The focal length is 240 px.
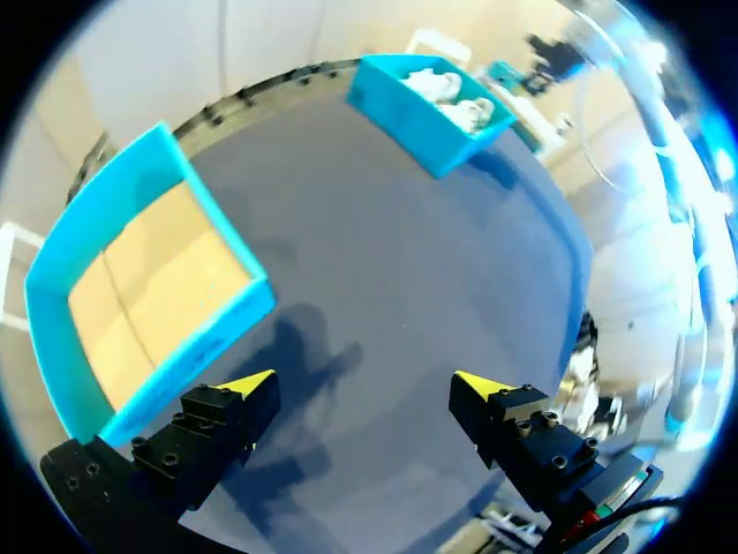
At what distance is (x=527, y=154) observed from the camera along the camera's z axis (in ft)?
2.346

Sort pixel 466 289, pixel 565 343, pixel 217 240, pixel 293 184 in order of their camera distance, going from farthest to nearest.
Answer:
1. pixel 565 343
2. pixel 466 289
3. pixel 293 184
4. pixel 217 240

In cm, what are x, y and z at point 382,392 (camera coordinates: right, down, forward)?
(2.4, 16.6, 34.3)

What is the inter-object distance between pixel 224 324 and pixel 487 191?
0.619 meters

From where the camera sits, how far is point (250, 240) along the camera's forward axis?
336mm

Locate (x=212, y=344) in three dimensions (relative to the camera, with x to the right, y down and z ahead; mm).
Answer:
(-164, 66, 218)

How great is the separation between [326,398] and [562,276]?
0.737 m

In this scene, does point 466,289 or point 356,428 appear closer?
point 356,428

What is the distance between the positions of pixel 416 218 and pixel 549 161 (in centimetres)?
208.3

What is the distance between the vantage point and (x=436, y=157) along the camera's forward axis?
438mm

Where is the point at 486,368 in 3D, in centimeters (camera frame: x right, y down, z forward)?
(23.1, 16.5, 41.0)

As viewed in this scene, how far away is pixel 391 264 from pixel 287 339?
201 mm

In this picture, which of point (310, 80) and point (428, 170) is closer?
point (428, 170)

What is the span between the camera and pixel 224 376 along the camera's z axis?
0.279 metres

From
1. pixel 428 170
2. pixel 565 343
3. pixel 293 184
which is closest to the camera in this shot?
pixel 293 184

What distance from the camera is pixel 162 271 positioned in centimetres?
27.3

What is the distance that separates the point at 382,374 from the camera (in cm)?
35.0

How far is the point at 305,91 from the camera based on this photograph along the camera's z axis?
1.448m

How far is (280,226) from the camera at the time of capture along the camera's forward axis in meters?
0.355

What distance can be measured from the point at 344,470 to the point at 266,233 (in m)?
0.386

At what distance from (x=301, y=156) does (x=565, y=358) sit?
2.766 ft

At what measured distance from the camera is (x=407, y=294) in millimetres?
393

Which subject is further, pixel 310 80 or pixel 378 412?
pixel 310 80
